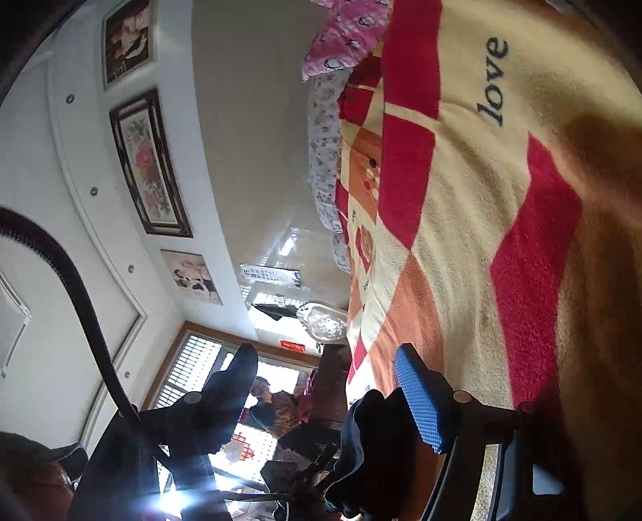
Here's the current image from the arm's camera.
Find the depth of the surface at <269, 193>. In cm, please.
143.4 cm.

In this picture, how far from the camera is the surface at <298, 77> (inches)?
34.8 in.

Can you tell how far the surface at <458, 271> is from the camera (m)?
0.158 m.

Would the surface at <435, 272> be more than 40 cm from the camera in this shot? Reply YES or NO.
NO.

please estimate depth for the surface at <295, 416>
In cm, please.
181.1 cm.

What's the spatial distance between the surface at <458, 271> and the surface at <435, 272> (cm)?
4.1 cm.

